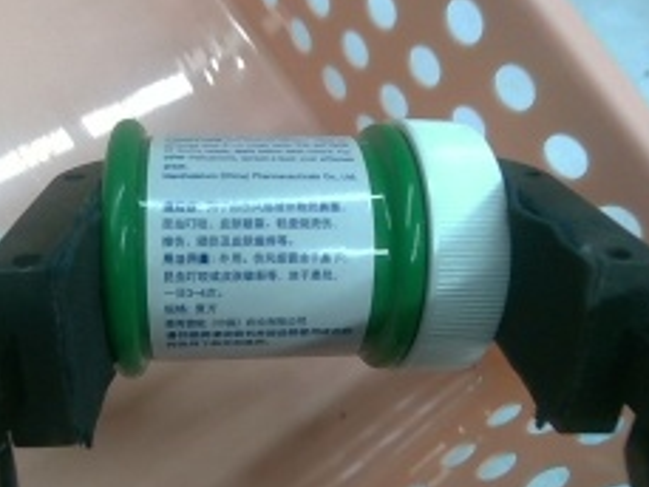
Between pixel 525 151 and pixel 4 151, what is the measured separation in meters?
0.123

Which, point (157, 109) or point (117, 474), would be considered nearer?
point (117, 474)

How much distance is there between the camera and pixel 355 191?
0.302 feet

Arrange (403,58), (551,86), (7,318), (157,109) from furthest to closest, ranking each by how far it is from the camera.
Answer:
(157,109), (403,58), (551,86), (7,318)

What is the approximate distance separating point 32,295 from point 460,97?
0.294 ft

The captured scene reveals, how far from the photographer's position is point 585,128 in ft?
0.347

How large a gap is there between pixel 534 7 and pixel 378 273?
0.168ft

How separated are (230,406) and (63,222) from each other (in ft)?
0.287

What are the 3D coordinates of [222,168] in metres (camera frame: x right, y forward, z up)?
(-0.015, 0.090, 0.011)

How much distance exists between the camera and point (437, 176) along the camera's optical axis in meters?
0.094

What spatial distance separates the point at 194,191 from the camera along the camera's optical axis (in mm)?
85

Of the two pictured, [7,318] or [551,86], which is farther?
[551,86]

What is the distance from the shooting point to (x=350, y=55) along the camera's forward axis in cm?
14.5

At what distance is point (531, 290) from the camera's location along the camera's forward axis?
8.5cm

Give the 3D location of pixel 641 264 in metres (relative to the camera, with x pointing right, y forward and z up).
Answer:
(0.037, 0.076, -0.002)

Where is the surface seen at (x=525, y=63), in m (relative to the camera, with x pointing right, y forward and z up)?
(0.034, 0.108, 0.031)

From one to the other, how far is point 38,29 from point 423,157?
4.73 inches

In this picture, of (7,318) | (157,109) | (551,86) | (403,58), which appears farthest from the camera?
(157,109)

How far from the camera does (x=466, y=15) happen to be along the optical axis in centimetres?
11.2

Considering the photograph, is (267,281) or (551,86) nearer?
(267,281)

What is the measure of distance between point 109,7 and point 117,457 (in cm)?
12.0

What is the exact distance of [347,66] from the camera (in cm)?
14.8

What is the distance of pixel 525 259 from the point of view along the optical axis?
0.085m
